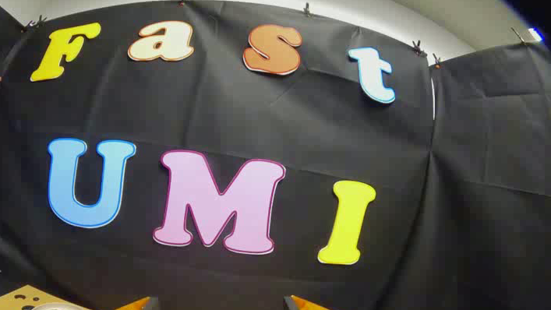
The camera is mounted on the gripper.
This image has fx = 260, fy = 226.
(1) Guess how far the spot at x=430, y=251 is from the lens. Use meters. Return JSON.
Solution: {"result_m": 0.738}
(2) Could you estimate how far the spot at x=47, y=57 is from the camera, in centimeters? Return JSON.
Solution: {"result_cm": 65.0}
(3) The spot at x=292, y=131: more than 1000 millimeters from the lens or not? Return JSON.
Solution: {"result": false}
